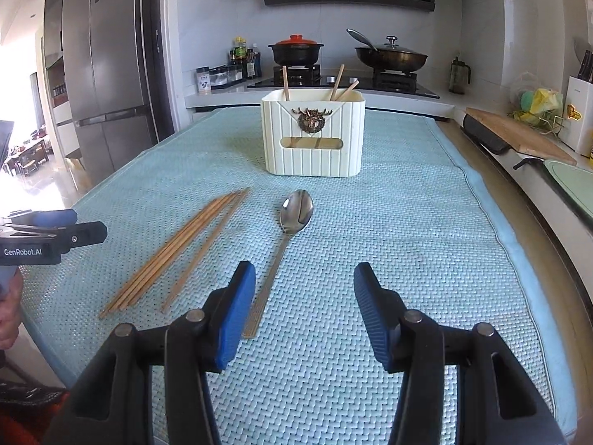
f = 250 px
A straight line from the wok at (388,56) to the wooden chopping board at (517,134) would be 23.7in long.
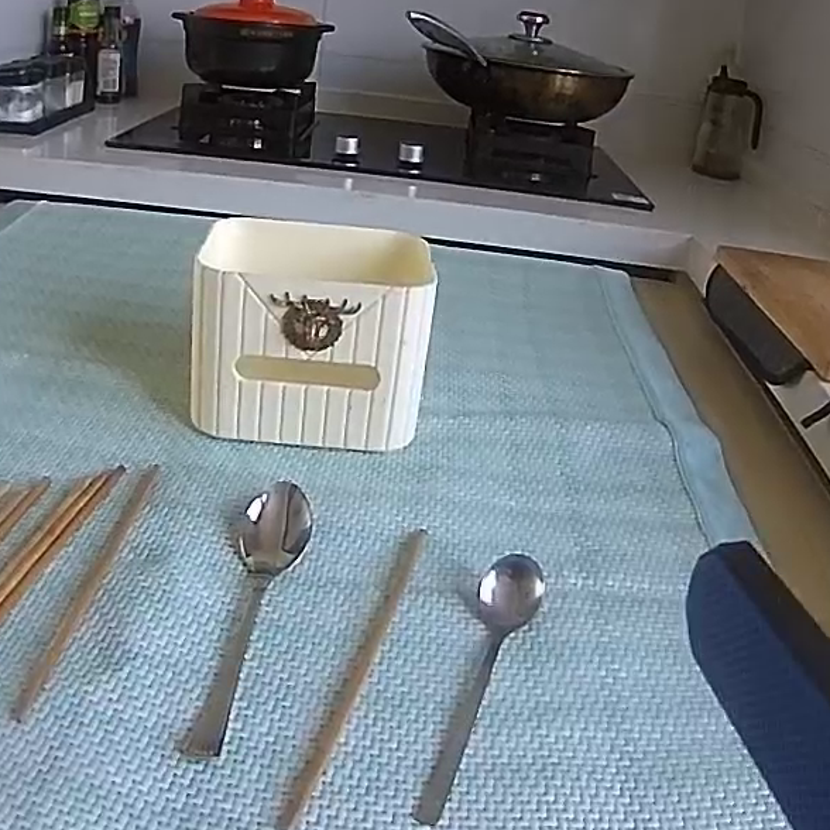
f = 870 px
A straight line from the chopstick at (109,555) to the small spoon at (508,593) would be 8.7in long.
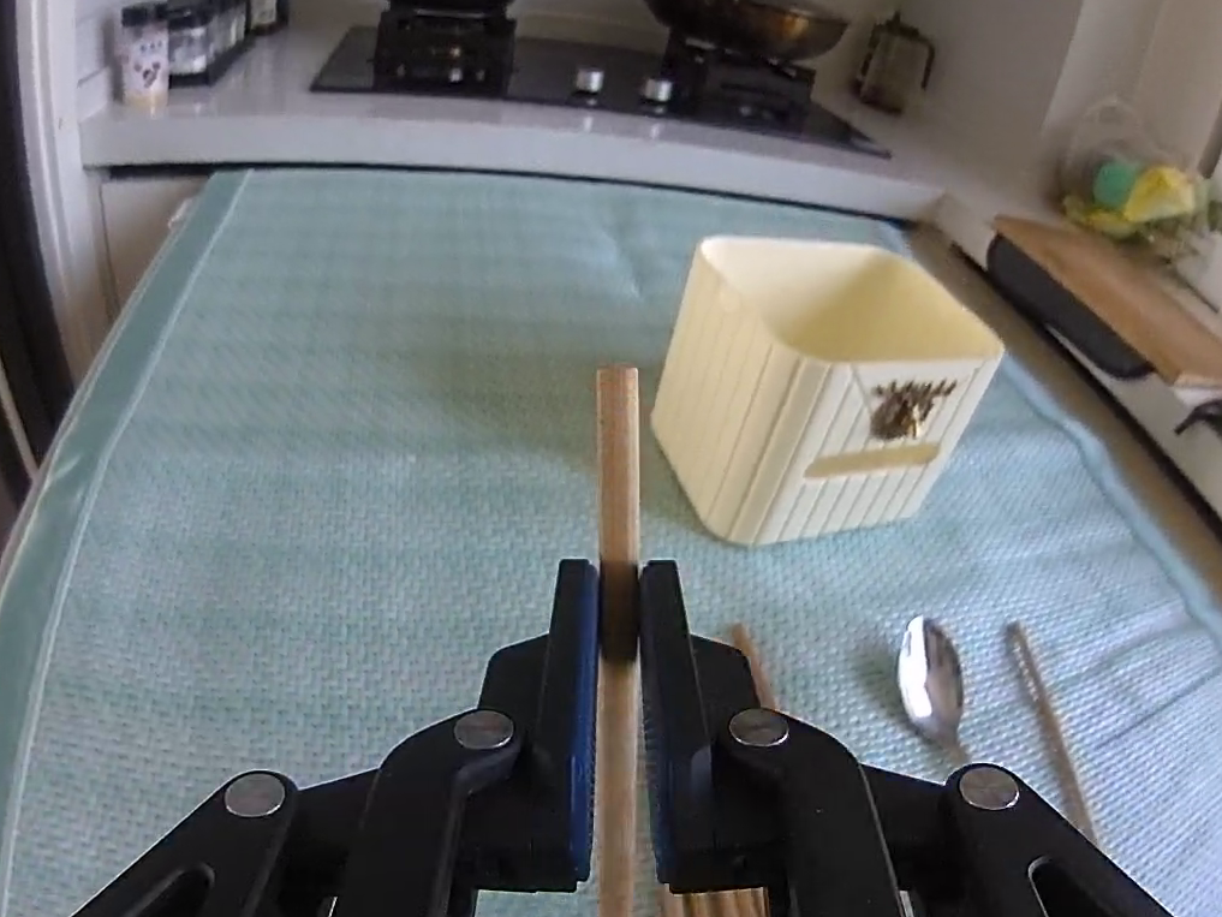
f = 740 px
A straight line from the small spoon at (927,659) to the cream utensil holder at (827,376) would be 5.9in long.
